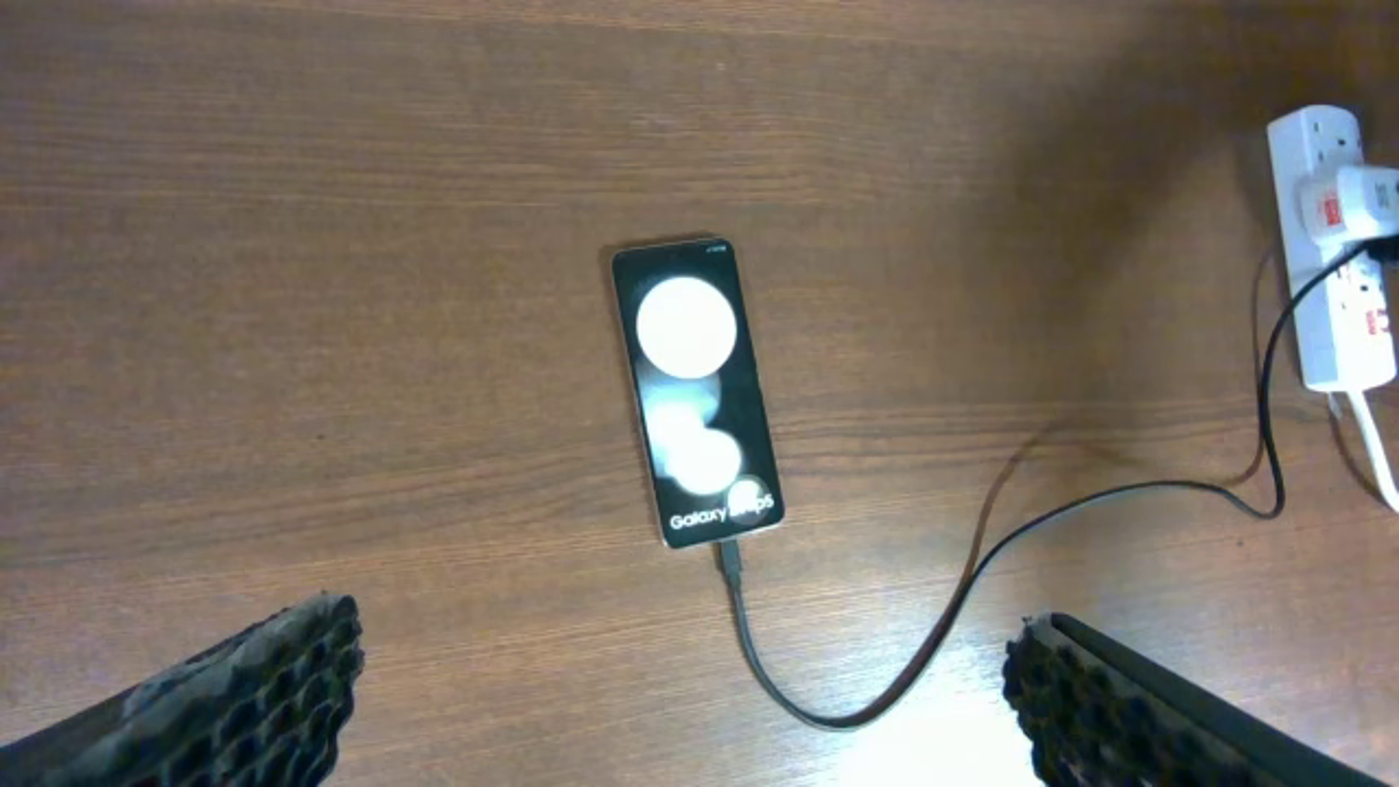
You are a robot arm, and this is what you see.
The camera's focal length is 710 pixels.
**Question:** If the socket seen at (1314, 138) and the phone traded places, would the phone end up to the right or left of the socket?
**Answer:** right

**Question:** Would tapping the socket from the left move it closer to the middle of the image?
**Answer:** no

